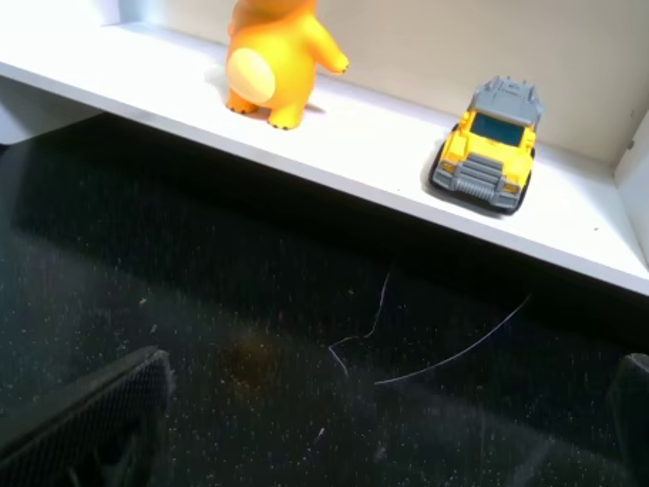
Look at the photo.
Input: From the camera, how far is the truck seen at x=490, y=141? No need to be exact.
Output: Roughly 0.29 metres.
Input: Please tell me the depth of pixel x=357, y=49 as seen from the camera. No need to be exact.
Output: It's roughly 0.45 metres from the lens.
Input: I'm wondering how far the truck seen at x=490, y=141 is from the orange duck seen at x=269, y=56. No need to be exact.
Output: Around 0.16 metres, point to point.
Input: I need the depth offset of pixel x=301, y=155 relative to pixel x=413, y=413, please. No need to be exact.
Output: My estimate is 0.05 metres.
Input: How far does the camera sit from the orange duck seen at x=269, y=56? No need to be exact.
Output: The camera is 0.32 metres from the orange duck seen at x=269, y=56.
Input: Estimate depth: pixel x=524, y=268. No need to be exact.
Output: Close to 0.42 metres.
Input: Say the depth of pixel x=167, y=331. No need to be exact.
Output: 0.30 metres, roughly.
